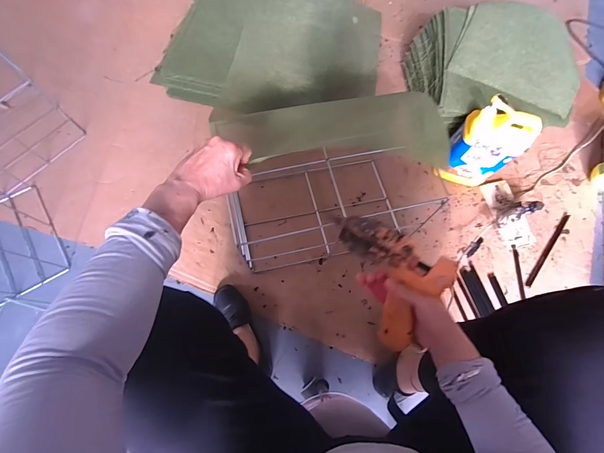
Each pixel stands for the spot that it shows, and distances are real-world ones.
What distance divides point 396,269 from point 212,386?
0.26 m

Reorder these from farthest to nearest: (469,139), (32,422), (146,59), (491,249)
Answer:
(146,59) > (491,249) > (469,139) > (32,422)

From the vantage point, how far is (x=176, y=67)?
97.4 centimetres

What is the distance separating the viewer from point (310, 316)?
2.555ft

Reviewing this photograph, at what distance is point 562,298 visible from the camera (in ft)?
1.38

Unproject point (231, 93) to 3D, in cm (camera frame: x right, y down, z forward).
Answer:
(-20.4, -38.4, 89.9)

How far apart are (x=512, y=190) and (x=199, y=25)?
3.665ft

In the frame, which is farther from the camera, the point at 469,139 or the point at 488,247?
the point at 488,247

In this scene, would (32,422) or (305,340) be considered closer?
(32,422)

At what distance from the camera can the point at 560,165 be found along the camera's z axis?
0.95m

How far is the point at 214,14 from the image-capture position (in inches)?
41.05

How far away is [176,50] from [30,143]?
50.5 centimetres

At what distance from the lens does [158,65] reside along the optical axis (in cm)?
100.4

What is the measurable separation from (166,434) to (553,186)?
1128 mm

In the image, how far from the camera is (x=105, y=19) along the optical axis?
3.399 ft

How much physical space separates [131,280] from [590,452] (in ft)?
1.82

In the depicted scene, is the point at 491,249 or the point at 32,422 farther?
the point at 491,249

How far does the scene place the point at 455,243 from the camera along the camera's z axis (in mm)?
861

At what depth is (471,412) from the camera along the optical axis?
0.38m

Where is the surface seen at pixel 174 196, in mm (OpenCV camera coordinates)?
(-146, -35, 356)

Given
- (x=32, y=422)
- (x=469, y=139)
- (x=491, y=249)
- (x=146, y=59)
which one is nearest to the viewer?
(x=32, y=422)

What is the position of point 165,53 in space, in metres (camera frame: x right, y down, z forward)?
(-0.447, -0.569, 1.020)

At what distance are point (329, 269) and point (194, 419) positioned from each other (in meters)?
0.53
